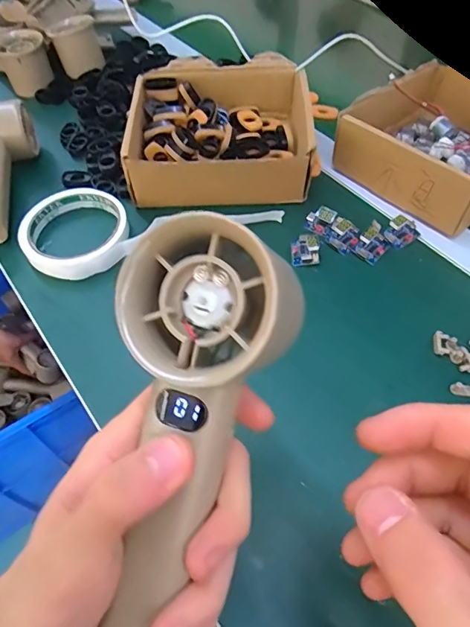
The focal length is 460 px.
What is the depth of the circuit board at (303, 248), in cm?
38.4
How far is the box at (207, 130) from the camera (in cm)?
43.9
